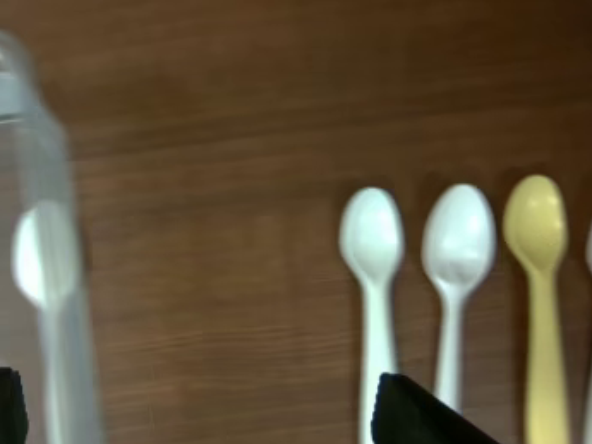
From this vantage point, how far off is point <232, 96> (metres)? about 0.343 metres
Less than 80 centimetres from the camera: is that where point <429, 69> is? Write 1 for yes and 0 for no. 1
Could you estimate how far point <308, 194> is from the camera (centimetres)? about 34.3 centimetres
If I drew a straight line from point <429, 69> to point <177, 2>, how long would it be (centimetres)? about 16.5 centimetres
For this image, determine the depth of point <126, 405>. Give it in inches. about 12.4 inches
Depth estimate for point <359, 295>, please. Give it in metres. about 0.341 metres
